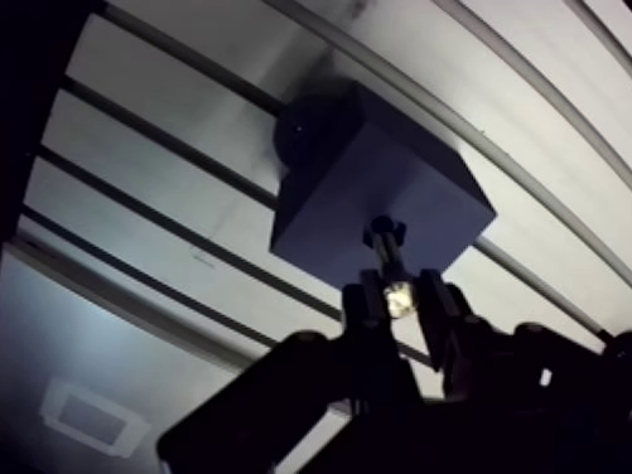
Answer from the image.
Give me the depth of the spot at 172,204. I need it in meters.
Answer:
Roughly 0.286 m.
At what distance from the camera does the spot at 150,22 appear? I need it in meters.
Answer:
Estimated at 0.226 m.
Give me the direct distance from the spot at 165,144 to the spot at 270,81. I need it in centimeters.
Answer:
Close to 7.4 cm.
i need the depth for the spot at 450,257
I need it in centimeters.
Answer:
I'd estimate 21.9 cm.
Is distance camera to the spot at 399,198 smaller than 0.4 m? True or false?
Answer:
True
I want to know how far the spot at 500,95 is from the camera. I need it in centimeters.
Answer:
The spot at 500,95 sits about 24.6 cm away.
